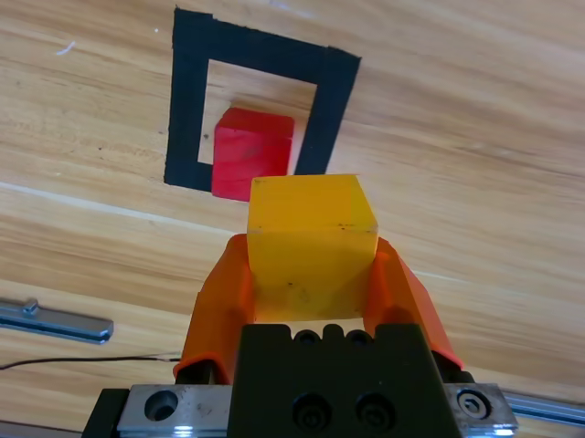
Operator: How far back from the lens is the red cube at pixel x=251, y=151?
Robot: 7.1 in
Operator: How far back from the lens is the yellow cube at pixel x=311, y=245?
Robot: 4.6 in
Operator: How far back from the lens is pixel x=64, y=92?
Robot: 8.3 in
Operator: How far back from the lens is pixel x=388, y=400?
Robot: 2.6 in
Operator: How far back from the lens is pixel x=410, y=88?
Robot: 8.0 in
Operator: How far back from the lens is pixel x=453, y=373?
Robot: 3.5 in
